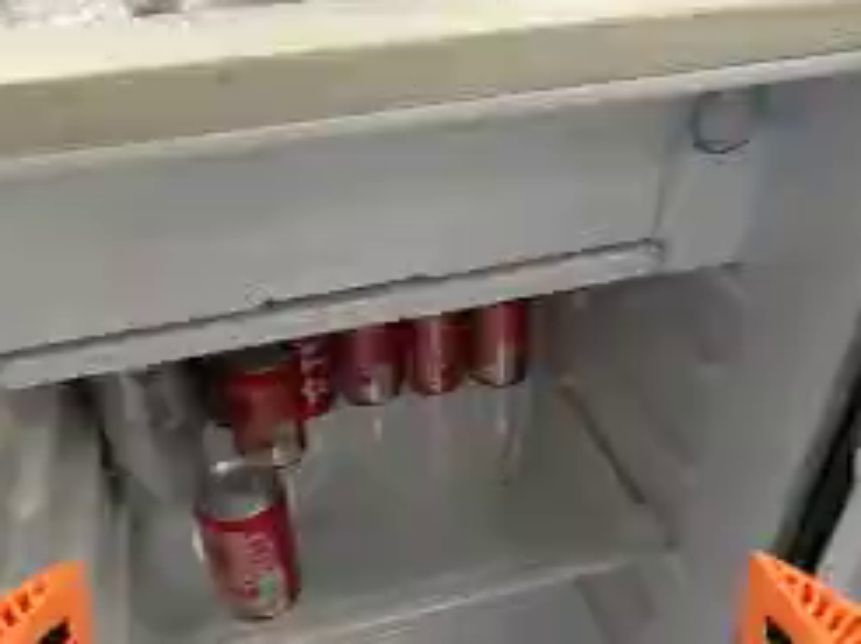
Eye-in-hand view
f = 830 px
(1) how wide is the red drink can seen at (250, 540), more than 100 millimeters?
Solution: no
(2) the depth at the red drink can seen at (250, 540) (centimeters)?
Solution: 50.9 centimeters
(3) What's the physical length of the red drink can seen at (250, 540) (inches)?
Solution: 4.2 inches
